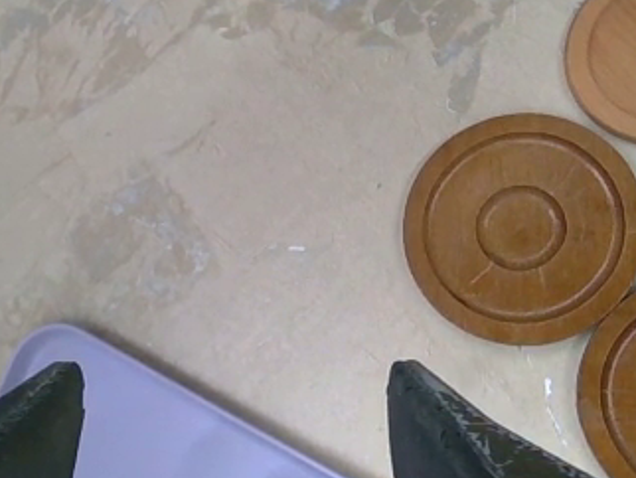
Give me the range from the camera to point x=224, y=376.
~41 centimeters
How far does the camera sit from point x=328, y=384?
~39 centimeters
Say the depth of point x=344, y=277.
~40 centimeters
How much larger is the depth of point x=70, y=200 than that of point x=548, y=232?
~9 centimeters
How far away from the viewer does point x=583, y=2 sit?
~38 centimeters
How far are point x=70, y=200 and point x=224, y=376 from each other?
~14 centimeters
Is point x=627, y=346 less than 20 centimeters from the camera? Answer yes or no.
no
